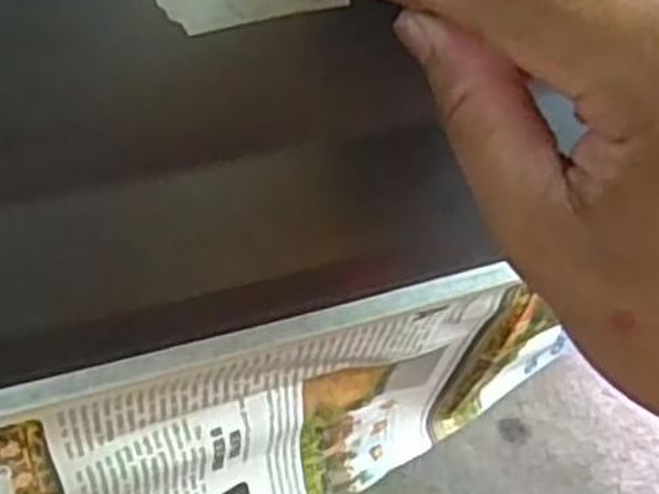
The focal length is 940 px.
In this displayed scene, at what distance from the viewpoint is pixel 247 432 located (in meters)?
0.36

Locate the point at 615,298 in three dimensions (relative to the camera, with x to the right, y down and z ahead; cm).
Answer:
(5.9, 1.1, 20.3)

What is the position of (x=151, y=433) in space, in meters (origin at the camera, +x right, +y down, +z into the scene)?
(-0.064, 0.067, 0.338)

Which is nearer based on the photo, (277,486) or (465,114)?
(465,114)

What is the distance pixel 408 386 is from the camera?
0.41m

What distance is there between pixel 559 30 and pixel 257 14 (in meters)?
0.08

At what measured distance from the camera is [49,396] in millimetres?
279

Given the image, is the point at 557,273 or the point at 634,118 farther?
the point at 557,273

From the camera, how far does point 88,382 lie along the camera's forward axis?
0.926 ft

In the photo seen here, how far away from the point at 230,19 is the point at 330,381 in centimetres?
18.7

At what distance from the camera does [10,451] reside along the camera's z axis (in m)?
0.31

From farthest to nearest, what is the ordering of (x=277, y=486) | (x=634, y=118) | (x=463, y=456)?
(x=463, y=456), (x=277, y=486), (x=634, y=118)

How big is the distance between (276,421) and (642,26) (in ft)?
0.78

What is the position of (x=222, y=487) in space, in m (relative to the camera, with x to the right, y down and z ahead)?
(-0.043, 0.096, 0.377)

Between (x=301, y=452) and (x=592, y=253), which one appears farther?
(x=301, y=452)

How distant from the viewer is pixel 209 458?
14.10 inches

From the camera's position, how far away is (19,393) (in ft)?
0.91

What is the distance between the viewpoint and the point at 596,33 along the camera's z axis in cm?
18.1

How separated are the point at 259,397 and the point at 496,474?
2.336 ft

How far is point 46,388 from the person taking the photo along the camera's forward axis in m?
0.28

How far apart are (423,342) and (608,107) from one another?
188mm

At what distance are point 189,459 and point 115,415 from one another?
1.68 inches

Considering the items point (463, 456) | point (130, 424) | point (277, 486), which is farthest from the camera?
point (463, 456)
